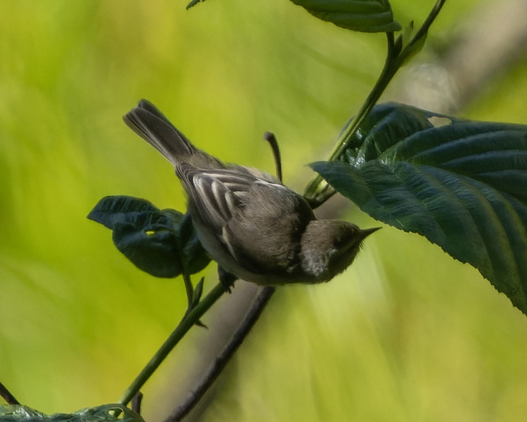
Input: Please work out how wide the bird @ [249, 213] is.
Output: 5cm
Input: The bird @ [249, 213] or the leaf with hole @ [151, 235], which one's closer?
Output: The leaf with hole
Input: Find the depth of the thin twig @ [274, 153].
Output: 34cm
